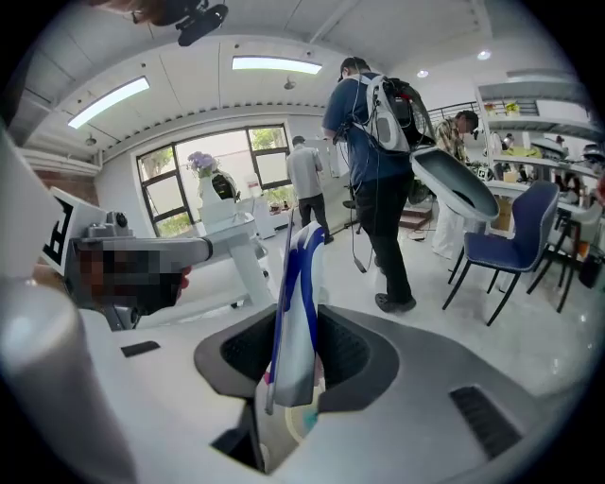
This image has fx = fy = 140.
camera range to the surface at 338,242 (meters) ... 2.0
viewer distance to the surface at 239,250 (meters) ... 0.3
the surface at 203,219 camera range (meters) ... 0.5
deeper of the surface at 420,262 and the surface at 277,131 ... surface at 277,131
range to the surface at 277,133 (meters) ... 3.1
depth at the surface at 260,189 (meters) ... 2.7
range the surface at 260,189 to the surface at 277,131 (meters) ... 1.7
